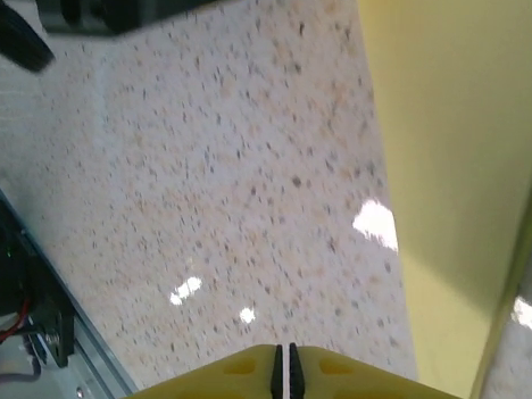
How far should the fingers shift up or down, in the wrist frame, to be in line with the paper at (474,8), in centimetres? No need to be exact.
7 up

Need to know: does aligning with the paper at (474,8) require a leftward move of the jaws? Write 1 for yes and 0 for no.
0

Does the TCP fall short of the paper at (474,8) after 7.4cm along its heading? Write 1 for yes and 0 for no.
0

